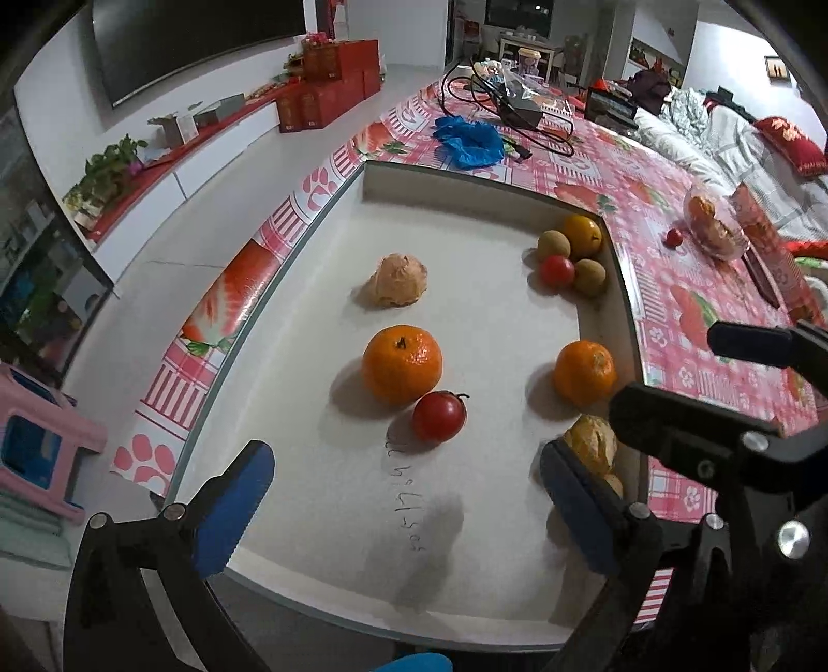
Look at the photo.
**Question:** which direction in depth does the shallow white tray at pixel [465, 227] travel to get to the orange at pixel [401, 363]: farther from the camera or closer to it?
**Answer:** closer

**Question:** Picture-wise, does getting the red tomato at pixel [439, 417] to the shallow white tray at pixel [465, 227] require moving it down or up?
**Answer:** up

**Question:** Hey, the place where the shallow white tray at pixel [465, 227] is: how would the papery husked fruit at pixel [398, 280] have to move to get there, in the camera's left/right, up/down and forward/back? I need it in millimeters. Count right and down and forward as positive.
**Answer:** 52, -59, 58

**Question:** From the orange at pixel [401, 363], in which camera directions and by how much does the red tomato at pixel [439, 417] lie? Left/right, up/down, forward/back please. I need it in millimeters. Count right and down and forward as positive.
**Answer:** 16, 23, -2

**Question:** Please say whether the papery husked fruit at pixel [398, 280] is too wide for gripper fingers that open to 46 mm.
**Answer:** No

**Question:** If the fingers spread to 40 mm, is the red tomato at pixel [439, 417] narrow enough for them?
**Answer:** Yes

